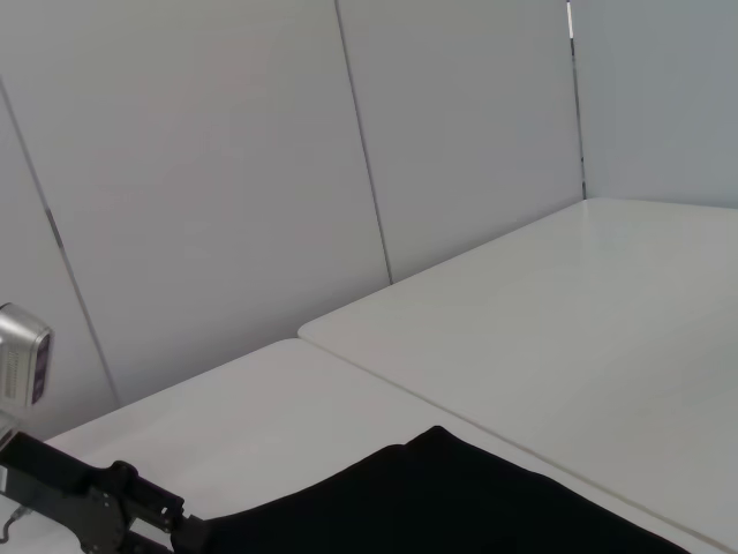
When pixel (348, 372) and pixel (637, 227) are compared by camera distance, the farther is pixel (637, 227).
The range from the camera to pixel (522, 446) is 0.572 m.
Measured from the camera, pixel (450, 289) is 0.928 m away.
Between pixel (382, 224) and pixel (436, 105), the distance is 0.181 m.
Looking through the camera, pixel (436, 105) is about 0.976 m away.
